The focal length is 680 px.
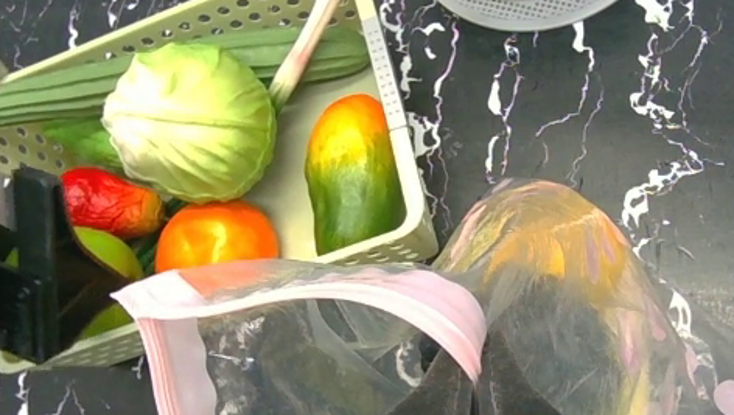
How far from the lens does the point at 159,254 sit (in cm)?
47.9

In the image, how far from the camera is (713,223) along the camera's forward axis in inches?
15.65

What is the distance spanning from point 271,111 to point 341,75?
76 mm

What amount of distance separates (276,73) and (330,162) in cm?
8.3

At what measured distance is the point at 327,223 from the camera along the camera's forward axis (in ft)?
1.450

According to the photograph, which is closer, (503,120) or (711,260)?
(711,260)

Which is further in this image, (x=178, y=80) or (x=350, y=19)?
(x=350, y=19)

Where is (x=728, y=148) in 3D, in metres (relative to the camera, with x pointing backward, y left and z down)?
(-0.407, -0.233, -0.040)

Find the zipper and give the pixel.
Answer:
(338, 285)

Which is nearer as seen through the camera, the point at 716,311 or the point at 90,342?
the point at 716,311

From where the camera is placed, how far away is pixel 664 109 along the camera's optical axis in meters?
0.430

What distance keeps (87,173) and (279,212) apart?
0.455 ft

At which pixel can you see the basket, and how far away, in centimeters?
(392, 111), 40.6 centimeters

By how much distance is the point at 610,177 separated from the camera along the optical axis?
431 millimetres

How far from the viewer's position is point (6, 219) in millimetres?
381

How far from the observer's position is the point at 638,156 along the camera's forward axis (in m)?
0.428

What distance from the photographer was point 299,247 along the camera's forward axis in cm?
48.8

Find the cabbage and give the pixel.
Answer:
(190, 117)

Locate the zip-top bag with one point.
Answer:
(602, 328)

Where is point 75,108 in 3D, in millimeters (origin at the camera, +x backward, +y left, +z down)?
(-503, 194, -66)

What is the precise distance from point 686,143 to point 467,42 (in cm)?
17.5
